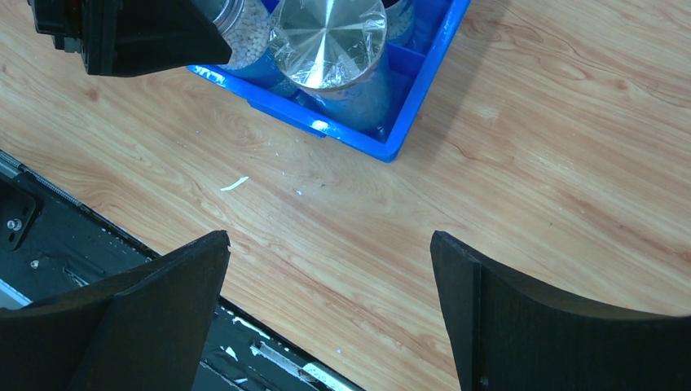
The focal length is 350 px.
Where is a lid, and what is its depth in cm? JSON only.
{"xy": [327, 38], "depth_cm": 19.6}
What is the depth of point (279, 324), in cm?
36.0
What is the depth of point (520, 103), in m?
0.33
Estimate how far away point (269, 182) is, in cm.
36.7
